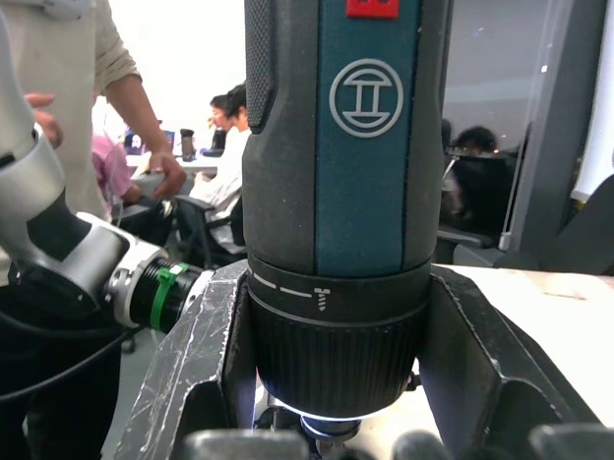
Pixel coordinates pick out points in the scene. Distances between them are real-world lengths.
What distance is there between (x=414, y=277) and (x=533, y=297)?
0.572 m

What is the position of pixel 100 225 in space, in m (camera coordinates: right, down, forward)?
(-0.155, -0.003, 0.291)

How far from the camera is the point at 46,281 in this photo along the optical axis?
26.4cm

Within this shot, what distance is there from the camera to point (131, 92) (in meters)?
0.767

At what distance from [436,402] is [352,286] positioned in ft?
0.110

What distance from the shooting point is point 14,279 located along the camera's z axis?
0.265m

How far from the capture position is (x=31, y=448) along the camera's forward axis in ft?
2.443

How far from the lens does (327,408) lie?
0.265 ft

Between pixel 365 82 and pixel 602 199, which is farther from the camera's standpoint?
pixel 602 199

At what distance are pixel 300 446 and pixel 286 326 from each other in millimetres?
28

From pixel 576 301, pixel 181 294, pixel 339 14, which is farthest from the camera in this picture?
pixel 576 301

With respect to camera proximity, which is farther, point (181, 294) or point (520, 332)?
point (181, 294)

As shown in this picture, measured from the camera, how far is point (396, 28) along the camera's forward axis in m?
0.060

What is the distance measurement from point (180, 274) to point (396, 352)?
0.240 meters

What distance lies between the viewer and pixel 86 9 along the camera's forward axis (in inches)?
21.99

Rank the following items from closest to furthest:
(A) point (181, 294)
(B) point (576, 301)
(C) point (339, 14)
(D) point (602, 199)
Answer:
1. (C) point (339, 14)
2. (A) point (181, 294)
3. (B) point (576, 301)
4. (D) point (602, 199)

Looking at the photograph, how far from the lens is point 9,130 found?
226 millimetres

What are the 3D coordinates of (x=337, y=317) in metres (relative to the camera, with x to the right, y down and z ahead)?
(0.005, 0.016, 0.070)

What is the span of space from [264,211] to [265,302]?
18 millimetres

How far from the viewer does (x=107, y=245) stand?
285 millimetres

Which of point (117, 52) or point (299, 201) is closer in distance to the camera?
point (299, 201)

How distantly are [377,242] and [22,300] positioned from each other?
1.003 feet

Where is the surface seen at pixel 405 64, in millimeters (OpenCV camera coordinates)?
(16, -26, 61)
